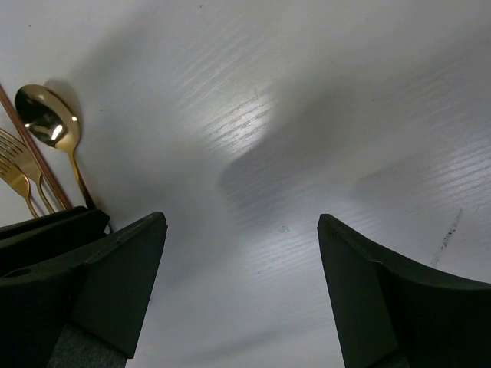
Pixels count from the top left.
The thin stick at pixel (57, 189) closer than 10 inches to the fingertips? yes
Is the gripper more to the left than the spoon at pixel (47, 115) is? no
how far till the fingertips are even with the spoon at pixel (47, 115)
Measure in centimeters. 8.2
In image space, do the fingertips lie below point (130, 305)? no
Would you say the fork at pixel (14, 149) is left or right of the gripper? left
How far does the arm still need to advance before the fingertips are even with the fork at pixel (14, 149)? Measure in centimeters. 8.6
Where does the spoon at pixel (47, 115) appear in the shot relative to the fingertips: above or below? above
